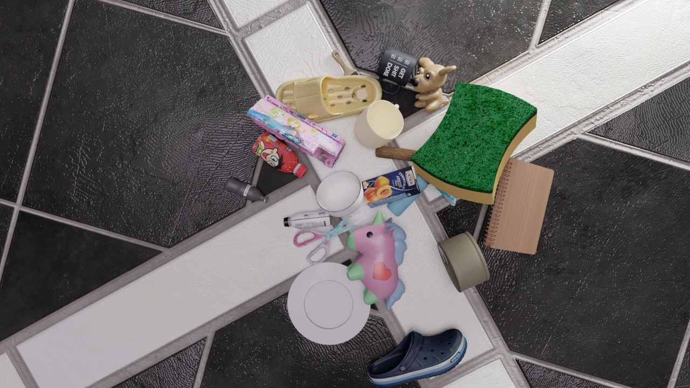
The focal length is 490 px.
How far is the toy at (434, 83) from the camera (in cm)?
117.6
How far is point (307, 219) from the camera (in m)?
1.196
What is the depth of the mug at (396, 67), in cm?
119.0
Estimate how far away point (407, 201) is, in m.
1.186
